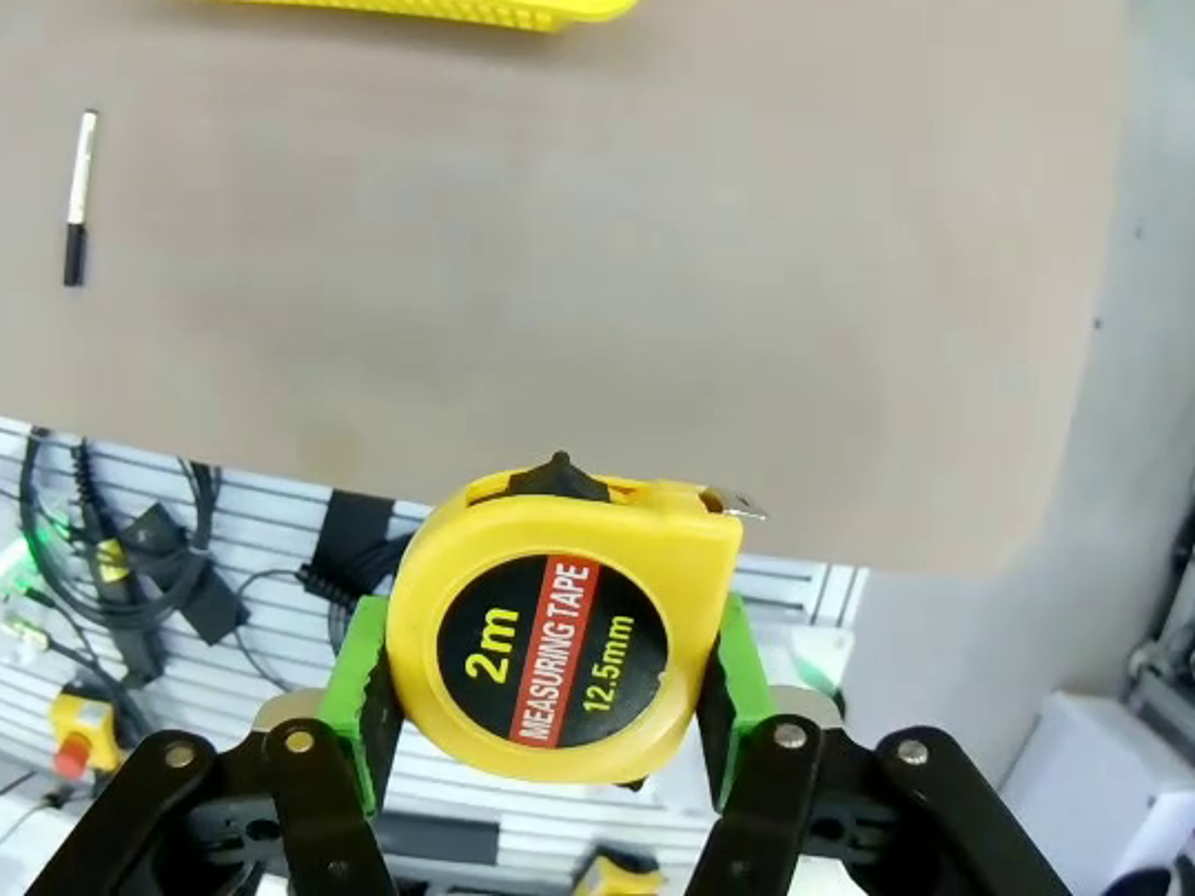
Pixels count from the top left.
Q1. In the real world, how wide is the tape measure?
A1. 2.0 in

